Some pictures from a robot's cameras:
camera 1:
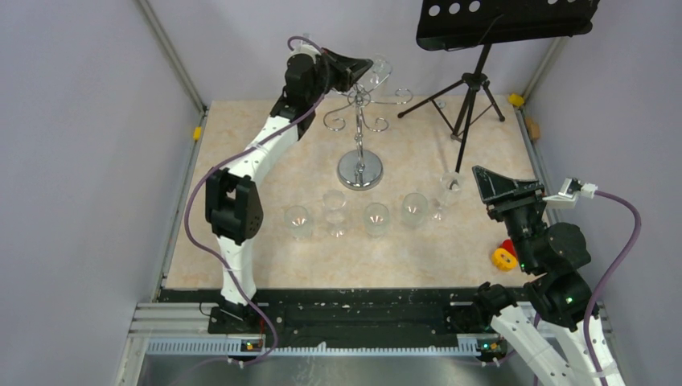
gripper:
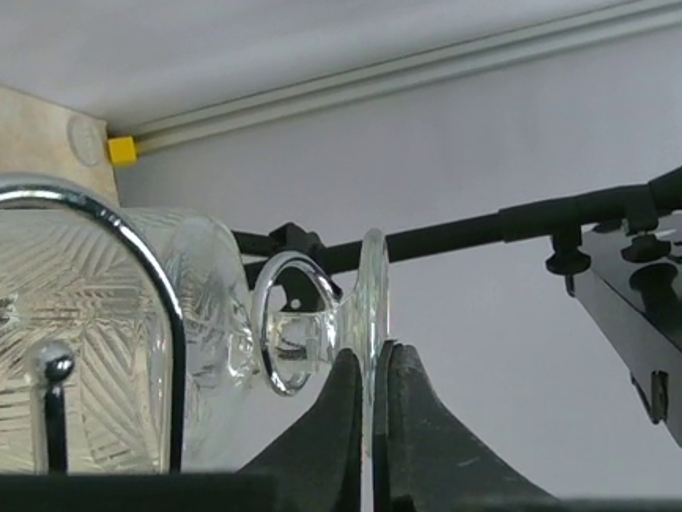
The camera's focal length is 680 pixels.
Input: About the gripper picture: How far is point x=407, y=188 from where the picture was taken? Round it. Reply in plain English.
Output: 75 cm.
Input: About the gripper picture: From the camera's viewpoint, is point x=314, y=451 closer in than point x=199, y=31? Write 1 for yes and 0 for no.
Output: 1
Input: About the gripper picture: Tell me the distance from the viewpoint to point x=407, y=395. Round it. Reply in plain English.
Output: Estimated at 11 cm.
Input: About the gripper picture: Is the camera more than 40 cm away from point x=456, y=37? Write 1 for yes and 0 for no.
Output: 1
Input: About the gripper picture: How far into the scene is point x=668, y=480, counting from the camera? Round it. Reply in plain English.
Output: Its depth is about 67 cm.
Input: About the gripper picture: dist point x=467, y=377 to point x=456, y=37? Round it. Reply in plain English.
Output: They're about 36 cm apart.
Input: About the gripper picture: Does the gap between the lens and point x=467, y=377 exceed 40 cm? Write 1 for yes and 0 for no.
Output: 1
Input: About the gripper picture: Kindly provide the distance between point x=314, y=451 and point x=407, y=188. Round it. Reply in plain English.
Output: Close to 68 cm.
